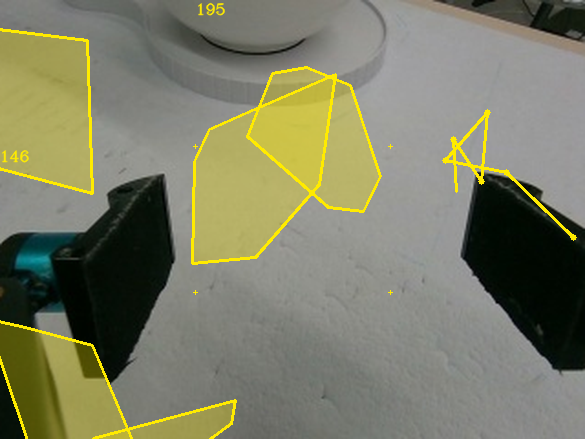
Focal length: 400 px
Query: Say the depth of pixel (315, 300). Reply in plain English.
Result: The scene depth at pixel (315, 300) is 15.6 cm.
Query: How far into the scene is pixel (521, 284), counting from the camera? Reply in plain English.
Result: Relative to the camera, pixel (521, 284) sits at a depth of 8.7 cm.
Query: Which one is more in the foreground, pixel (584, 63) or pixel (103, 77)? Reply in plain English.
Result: Of pixel (584, 63) and pixel (103, 77), nearest the camera position is pixel (103, 77).
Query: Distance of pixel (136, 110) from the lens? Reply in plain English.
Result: The estimated depth of pixel (136, 110) from the camera is 22.3 cm.
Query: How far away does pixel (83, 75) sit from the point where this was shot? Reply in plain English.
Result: The estimated depth of pixel (83, 75) from the camera is 24.1 cm.
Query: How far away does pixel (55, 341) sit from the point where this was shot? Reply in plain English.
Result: From the viewpoint of this photo, pixel (55, 341) is 13.7 cm away.
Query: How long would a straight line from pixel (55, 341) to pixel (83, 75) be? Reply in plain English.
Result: Measured in 3D, the distance from pixel (55, 341) to pixel (83, 75) is 17.3 cm.
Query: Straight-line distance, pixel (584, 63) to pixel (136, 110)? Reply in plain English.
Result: As the crow flies, pixel (584, 63) to pixel (136, 110) is 31.5 cm.
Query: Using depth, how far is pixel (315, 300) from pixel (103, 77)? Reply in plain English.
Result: Taking depth into account, pixel (315, 300) and pixel (103, 77) are 19.3 cm apart.
